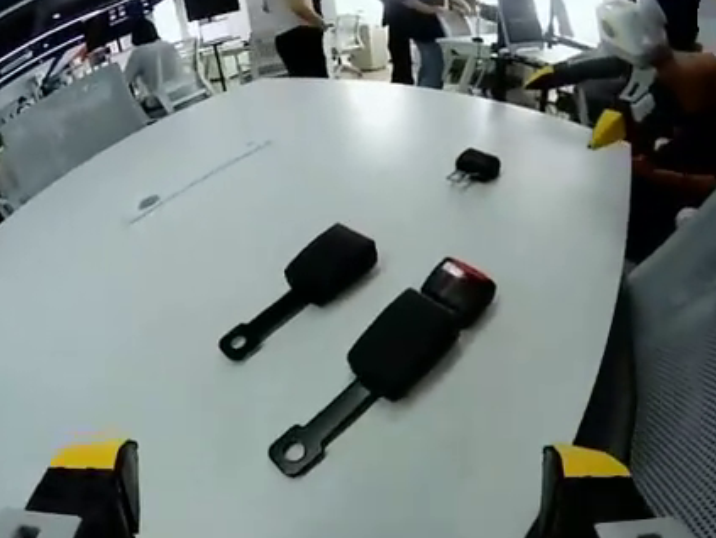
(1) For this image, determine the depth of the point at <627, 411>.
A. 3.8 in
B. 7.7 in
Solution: B.
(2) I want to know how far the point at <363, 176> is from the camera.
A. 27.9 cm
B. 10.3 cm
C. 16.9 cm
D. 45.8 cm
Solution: D.
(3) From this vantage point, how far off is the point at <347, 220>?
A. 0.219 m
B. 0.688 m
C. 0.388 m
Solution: C.
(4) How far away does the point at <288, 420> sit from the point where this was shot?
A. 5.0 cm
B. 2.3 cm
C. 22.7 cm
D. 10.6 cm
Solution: C.
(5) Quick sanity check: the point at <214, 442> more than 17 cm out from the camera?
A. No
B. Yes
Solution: B.
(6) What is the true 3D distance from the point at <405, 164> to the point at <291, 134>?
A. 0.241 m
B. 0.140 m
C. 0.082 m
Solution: A.
